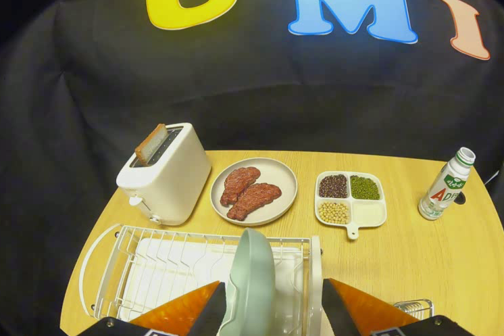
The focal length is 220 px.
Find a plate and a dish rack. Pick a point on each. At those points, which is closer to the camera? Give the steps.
Plate: at (275, 173), depth: about 53.3 cm
Dish rack: at (164, 263), depth: about 38.9 cm
Compare the depths: 38.9 < 53.3
Closer: dish rack
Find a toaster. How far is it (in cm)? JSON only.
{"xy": [161, 185], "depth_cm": 37.3}
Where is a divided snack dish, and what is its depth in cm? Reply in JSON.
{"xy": [368, 210], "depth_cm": 42.8}
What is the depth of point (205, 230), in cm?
45.2
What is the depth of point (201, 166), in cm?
52.7
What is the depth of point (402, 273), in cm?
33.7
